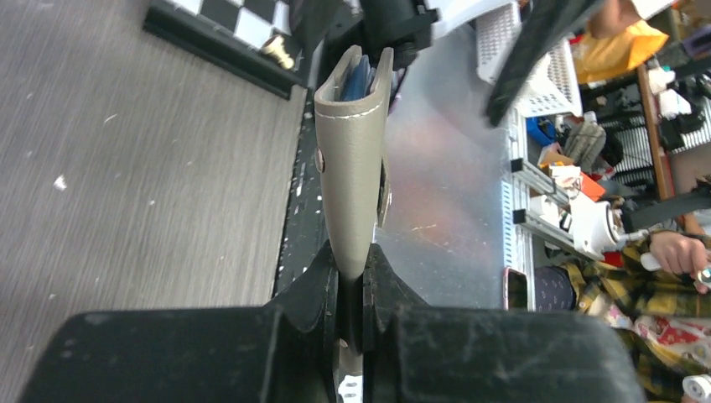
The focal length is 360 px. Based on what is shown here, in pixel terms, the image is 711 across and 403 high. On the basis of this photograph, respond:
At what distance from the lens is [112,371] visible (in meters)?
0.03

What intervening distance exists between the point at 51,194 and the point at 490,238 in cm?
62.5

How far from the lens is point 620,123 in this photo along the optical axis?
3.35 meters

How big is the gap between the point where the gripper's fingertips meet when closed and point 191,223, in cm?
23.1

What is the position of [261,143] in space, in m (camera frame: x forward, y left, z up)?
(0.391, 0.102, 0.063)

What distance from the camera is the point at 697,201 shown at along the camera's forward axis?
2.584 feet

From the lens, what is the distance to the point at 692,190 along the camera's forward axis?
2.635 ft

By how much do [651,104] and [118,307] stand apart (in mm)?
3134

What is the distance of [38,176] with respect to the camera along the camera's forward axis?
263 mm

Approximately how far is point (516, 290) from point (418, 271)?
264mm

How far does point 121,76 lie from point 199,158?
0.302 feet

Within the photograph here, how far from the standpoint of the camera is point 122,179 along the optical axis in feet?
0.98

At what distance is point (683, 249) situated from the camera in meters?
0.77

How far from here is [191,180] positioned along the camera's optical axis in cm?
33.5

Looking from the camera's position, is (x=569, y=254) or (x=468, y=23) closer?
(x=468, y=23)

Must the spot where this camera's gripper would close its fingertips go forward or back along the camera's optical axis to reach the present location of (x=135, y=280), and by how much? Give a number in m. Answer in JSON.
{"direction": "forward", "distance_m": 0.142}

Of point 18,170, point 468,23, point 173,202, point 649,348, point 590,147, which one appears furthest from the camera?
point 590,147

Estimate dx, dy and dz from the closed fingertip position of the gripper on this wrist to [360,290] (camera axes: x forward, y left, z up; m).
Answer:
(-0.042, -0.005, -0.008)

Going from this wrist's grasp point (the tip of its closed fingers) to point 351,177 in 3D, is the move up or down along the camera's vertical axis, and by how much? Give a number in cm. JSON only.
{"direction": "up", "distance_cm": 2.4}

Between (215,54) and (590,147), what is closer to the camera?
(215,54)

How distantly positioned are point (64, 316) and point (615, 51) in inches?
74.24

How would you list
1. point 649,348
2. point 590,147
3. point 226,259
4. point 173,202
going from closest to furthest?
point 173,202
point 226,259
point 649,348
point 590,147

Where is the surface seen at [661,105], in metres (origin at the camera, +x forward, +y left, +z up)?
(2.524, -2.152, 0.684)

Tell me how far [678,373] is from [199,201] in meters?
1.06

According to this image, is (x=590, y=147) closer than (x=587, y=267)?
No

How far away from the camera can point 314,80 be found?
1.489 feet

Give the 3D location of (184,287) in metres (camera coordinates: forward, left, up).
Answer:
(0.315, 0.150, -0.074)
